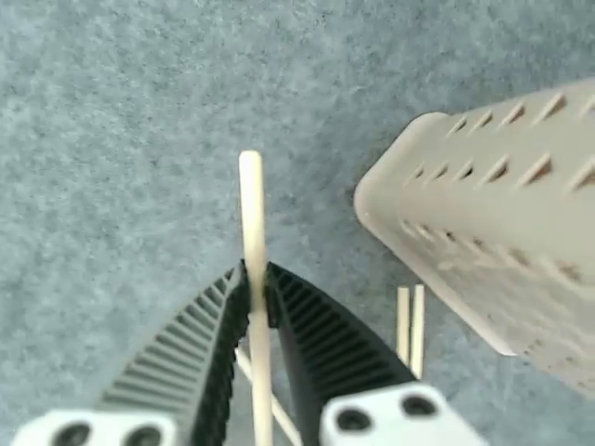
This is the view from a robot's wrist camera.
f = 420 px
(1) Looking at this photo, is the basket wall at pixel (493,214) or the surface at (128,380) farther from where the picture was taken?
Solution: the basket wall at pixel (493,214)
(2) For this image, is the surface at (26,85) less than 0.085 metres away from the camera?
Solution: no
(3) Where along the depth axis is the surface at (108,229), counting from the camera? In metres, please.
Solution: approx. 0.197 metres
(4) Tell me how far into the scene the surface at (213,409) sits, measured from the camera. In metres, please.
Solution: approx. 0.087 metres
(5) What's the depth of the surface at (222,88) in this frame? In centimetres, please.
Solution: approx. 20.1 centimetres
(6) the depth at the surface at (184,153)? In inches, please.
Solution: approx. 7.9 inches
